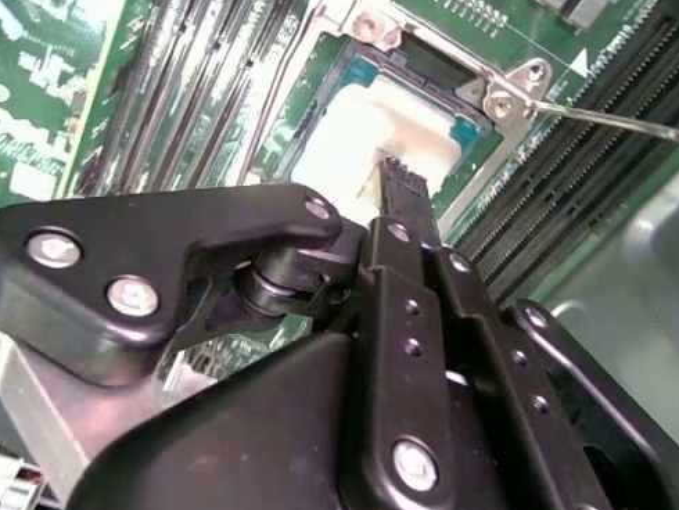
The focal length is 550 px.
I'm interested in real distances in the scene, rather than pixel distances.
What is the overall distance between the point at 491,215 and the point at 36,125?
6.01 inches

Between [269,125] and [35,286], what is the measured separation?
115 millimetres

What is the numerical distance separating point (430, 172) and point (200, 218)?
0.320ft

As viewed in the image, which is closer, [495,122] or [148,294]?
[148,294]

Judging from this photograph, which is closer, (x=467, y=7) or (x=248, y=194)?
(x=248, y=194)

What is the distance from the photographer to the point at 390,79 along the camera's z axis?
0.158 meters

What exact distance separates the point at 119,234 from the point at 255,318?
0.040m

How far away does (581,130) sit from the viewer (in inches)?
6.58

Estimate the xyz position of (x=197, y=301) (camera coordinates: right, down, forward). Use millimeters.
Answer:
(-26, 9, 102)

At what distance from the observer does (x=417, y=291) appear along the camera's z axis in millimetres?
100

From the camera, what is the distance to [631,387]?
16.8cm

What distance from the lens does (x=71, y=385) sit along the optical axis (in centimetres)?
6.8

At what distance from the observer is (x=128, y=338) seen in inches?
2.62

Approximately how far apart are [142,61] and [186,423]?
0.129 metres

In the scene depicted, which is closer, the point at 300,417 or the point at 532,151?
the point at 300,417

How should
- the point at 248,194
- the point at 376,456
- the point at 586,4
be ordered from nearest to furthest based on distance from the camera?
the point at 376,456 < the point at 248,194 < the point at 586,4

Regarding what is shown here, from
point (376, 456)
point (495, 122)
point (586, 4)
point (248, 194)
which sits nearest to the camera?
point (376, 456)

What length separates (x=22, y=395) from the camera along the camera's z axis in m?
0.069

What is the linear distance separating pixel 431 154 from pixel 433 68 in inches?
1.02

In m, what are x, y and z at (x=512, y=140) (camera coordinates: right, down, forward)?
(0.055, -0.037, 0.173)

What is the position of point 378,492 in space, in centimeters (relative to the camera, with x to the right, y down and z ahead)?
(0.4, 2.5, 5.9)

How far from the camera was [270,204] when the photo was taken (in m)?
0.107

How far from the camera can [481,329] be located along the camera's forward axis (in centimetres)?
10.1
